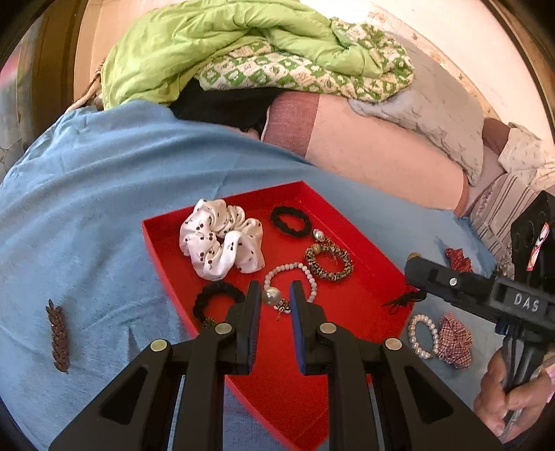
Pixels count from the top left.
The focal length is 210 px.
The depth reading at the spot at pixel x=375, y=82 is 39 cm.
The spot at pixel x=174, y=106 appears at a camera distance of 39 cm.
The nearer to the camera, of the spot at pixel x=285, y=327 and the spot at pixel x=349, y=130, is the spot at pixel x=285, y=327.
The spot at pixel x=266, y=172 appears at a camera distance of 36 cm.
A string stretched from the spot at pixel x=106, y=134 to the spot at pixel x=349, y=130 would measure 54 cm.
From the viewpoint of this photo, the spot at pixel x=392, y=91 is 40 cm away.
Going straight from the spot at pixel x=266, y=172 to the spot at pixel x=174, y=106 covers 29 cm.
